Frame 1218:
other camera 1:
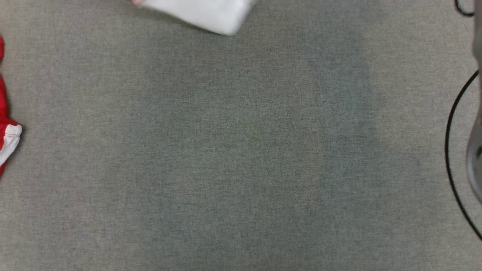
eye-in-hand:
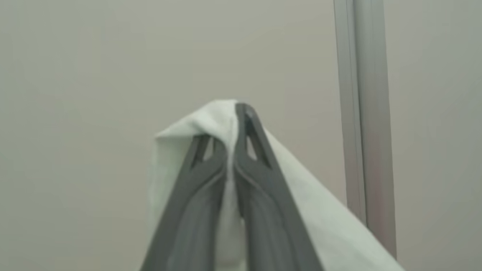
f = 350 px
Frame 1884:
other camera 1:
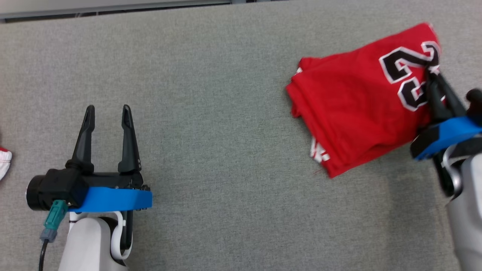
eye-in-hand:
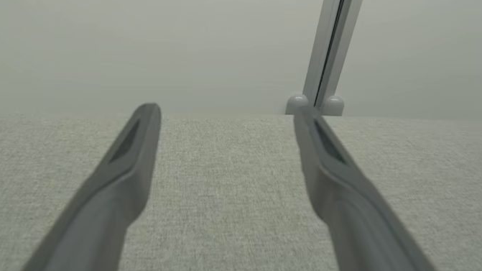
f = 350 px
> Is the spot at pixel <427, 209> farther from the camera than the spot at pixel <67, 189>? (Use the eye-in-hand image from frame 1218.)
Yep
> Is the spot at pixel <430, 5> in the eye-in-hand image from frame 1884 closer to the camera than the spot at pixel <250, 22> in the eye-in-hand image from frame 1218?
Nope
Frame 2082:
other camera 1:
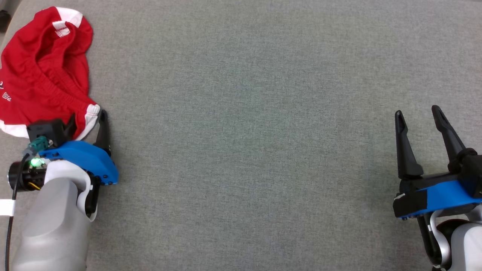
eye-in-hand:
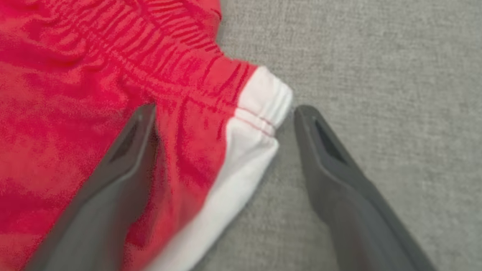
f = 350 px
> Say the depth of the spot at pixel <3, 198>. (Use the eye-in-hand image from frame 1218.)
~36.3 cm
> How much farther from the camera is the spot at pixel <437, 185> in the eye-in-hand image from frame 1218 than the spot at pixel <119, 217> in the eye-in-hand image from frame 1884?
40.2 cm
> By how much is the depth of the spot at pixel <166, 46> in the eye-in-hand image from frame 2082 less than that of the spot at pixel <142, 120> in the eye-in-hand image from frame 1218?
27.8 cm
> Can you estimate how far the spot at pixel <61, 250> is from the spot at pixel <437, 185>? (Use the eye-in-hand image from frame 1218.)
~46.5 cm
